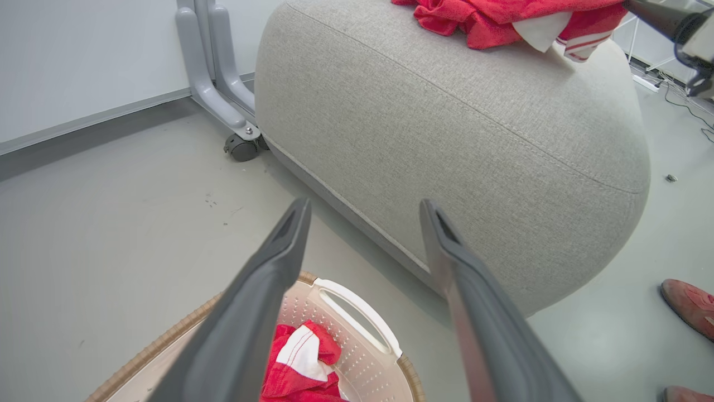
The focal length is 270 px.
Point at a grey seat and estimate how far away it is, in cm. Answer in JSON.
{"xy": [405, 118], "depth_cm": 30.5}
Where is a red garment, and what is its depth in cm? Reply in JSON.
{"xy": [301, 376], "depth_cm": 28.3}
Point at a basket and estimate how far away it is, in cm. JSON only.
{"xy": [377, 376], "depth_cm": 30.1}
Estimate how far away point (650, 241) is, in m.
0.76
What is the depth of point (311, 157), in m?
0.43
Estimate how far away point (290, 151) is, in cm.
45.9
